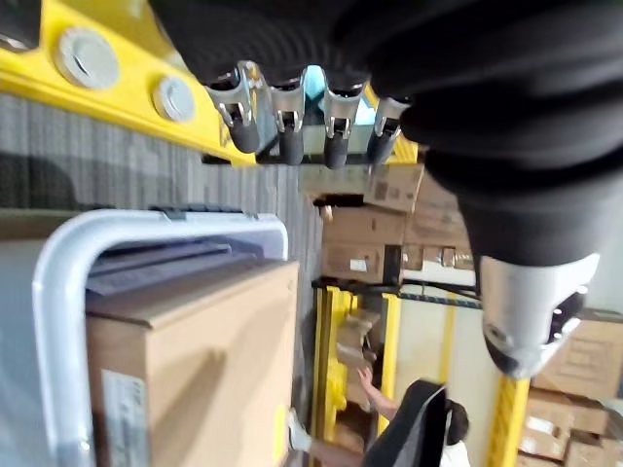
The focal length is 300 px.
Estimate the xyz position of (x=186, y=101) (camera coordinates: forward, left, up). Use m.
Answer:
(0.676, 0.290, 0.331)

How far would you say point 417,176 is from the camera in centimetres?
142.5

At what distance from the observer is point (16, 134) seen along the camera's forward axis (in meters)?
0.545

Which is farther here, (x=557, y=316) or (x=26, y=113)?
(x=26, y=113)

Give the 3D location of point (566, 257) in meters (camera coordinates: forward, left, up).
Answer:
(0.063, -0.051, -0.001)

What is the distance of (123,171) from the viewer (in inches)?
28.68

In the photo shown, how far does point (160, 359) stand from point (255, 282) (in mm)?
150

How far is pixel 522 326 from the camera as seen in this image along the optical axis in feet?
0.254

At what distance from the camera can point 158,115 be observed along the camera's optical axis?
62.5cm

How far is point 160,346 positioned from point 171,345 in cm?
1.1

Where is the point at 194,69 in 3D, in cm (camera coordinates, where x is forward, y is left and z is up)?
(8.1, 3.3, 4.8)

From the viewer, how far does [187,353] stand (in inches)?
11.24

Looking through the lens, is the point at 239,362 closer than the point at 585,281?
No

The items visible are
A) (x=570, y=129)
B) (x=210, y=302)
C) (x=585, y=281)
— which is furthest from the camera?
(x=210, y=302)

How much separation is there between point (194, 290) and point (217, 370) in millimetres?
88

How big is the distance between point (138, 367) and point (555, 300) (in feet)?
0.958

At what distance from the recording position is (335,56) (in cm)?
6.3

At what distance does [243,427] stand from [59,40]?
0.605 meters

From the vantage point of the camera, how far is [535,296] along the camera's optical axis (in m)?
0.071

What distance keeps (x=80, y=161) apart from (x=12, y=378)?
511 mm

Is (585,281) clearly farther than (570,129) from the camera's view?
Yes

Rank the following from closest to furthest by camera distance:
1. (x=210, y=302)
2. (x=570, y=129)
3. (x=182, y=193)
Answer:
(x=570, y=129) < (x=210, y=302) < (x=182, y=193)

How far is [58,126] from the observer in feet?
1.989
